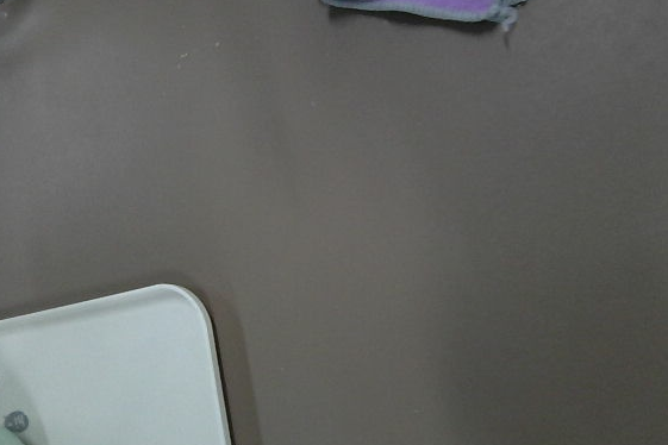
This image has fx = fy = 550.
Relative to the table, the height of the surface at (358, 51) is 0.0 cm.
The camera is 30.3 cm above the table.
